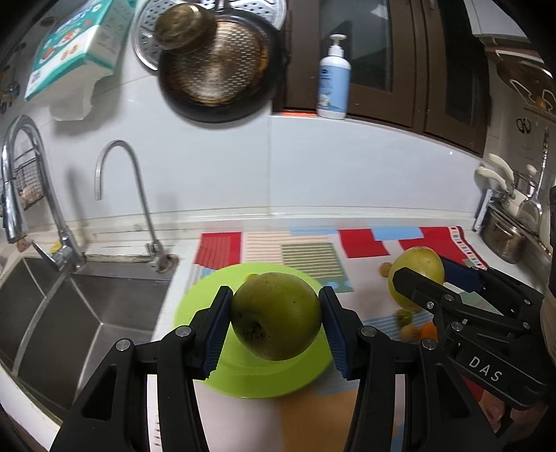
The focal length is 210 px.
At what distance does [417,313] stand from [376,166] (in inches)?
12.19

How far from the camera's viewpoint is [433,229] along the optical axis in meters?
0.475

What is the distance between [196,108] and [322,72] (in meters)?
0.246

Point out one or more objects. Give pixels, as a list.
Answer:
- plate (195, 306)

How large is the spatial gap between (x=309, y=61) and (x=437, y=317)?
485 millimetres

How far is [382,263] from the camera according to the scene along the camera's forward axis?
38.9 cm

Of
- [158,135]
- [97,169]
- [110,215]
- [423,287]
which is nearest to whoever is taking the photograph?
[423,287]

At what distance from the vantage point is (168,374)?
5.0 cm

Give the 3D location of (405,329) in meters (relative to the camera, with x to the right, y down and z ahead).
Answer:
(0.182, 0.130, 0.237)

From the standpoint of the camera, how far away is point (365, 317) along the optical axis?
0.932 ft

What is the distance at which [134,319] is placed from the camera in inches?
11.25

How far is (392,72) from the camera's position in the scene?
0.346 metres

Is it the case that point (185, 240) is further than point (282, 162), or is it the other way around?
point (185, 240)

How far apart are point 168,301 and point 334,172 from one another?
1.290ft

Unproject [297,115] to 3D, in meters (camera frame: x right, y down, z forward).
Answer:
(0.041, -0.226, 0.356)

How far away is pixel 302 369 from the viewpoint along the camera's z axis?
0.208m

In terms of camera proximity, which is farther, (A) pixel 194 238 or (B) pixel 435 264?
(A) pixel 194 238

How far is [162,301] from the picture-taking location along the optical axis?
1.064 feet
